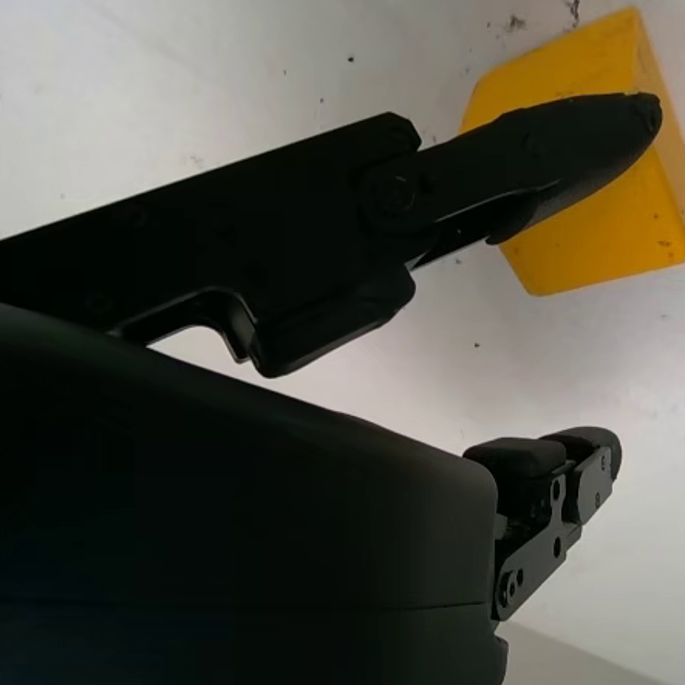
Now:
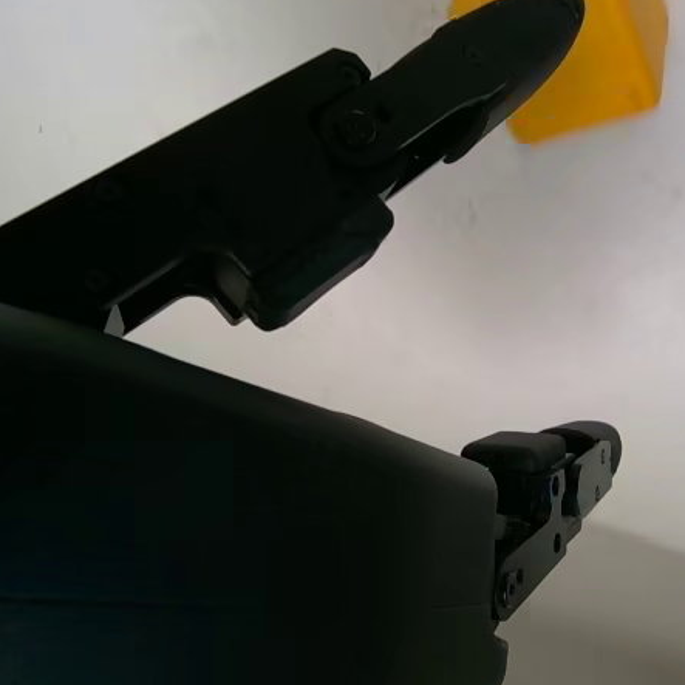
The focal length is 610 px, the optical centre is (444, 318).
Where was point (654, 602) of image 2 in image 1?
out of view
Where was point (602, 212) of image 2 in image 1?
[619, 354]
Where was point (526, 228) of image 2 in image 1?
[536, 365]
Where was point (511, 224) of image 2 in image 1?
[519, 361]
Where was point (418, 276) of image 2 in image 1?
[417, 407]
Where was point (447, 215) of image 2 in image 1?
[450, 349]
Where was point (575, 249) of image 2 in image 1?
[589, 389]
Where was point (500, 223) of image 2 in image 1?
[507, 359]
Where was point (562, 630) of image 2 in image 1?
out of view
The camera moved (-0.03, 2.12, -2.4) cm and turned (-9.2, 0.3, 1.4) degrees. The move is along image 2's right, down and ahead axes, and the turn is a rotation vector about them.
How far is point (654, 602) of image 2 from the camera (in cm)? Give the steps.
In image 1: out of view, so can't triangulate
Depth by eye ≈ 93.7 cm
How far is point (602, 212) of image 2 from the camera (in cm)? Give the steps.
In image 1: (619, 354)
Lens distortion: small
Without the rotation = (619, 354) rotated by (9.2, -0.3, -1.4) degrees = (616, 252)
Parallax in y = 252 − 212 = 40 px
Pixels from centre = 252 − 318 = -66 px
Depth = (focal length × move down − pixels from centre × move ahead) / parallax = (610 × 2.12 − (-66) × (-2.4)) / 40 = (1293.2 − 158.4) / 40 = 1134.8 / 40 = 28.4 cm
